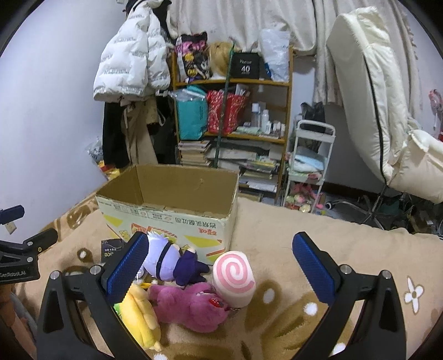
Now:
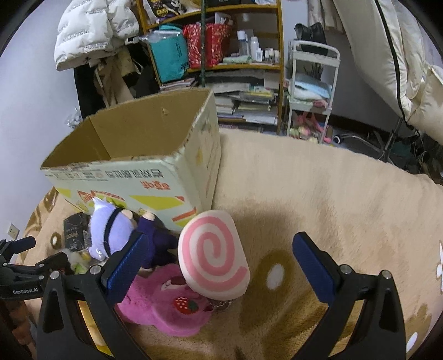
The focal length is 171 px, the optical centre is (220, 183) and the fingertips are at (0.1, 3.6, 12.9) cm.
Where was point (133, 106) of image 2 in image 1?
[177, 170]
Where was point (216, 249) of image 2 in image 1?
[237, 271]
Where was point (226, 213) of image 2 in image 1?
[243, 253]
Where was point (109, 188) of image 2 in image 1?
[169, 228]
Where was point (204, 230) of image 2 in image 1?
[230, 260]
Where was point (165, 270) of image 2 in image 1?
[199, 286]
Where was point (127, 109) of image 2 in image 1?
[171, 171]
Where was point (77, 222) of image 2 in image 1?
[116, 245]
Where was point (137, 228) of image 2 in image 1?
[182, 257]
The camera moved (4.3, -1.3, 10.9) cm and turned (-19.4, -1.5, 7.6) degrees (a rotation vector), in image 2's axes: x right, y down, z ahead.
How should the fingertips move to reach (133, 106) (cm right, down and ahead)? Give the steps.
Match in image 1: (177, 170)
Lens distortion: too large to triangulate
Estimated depth ≈ 22.0 cm
Right of the camera ≈ -13.5 cm
Down from the camera ≈ -12.0 cm
From the fingertips = (right, down, depth) - fingertips = (-13.5, -12.0, 22.0) - (0.1, 3.6, 12.9) = (-13.6, -15.6, 9.1) cm
Between the fingers? no
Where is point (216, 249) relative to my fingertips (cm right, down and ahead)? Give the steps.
Match in image 1: (237, 271)
Lens distortion: too large to triangulate
Estimated depth ≈ 12.9 cm
Right of the camera ≈ -0.3 cm
Down from the camera ≈ 5.2 cm
From the fingertips = (right, down, depth) - fingertips = (-0.3, 5.2, 12.9) - (0.1, 3.6, 12.9) = (-0.4, 1.6, 0.0) cm
Between the fingers? maybe
